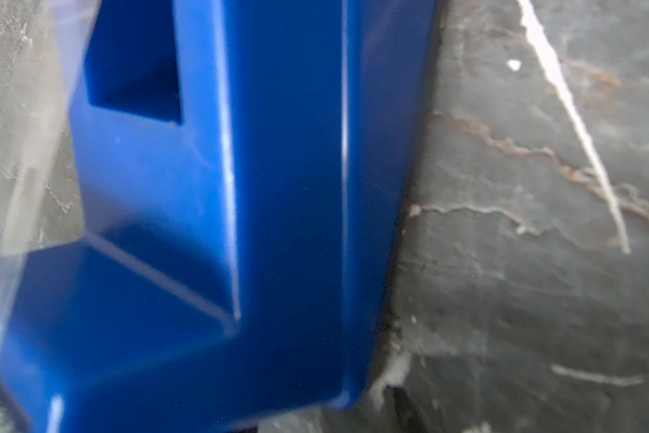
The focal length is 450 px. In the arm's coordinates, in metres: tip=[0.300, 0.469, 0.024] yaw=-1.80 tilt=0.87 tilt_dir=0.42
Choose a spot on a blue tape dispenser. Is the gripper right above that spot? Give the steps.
Blue tape dispenser: at (263, 95)
Going straight down, the gripper lands at: (330, 406)
Error right in the image ≈ 0.012 m (measured parallel to the ground, though from here the point appears left of the landing spot)
Error up in the image ≈ 0.053 m
Image right, in the arm's axes = (cos(yaw), sin(yaw)) = (cos(-1.80), sin(-1.80)) = (-0.227, -0.974)
Image up, in the arm's axes = (-sin(yaw), cos(yaw)) = (0.974, -0.227)
Move = error right × image right + error up × image up = 0.012 × (-0.227, -0.974) + 0.053 × (0.974, -0.227) = (0.049, -0.024) m
Target = tip + move = (0.300, 0.469) + (0.049, -0.024) = (0.349, 0.445) m
Length of the move = √(0.049² + (-0.024)²) = 0.055 m
Lined up (within 0.02 m)? 0.055 ≥ 0.02, so no
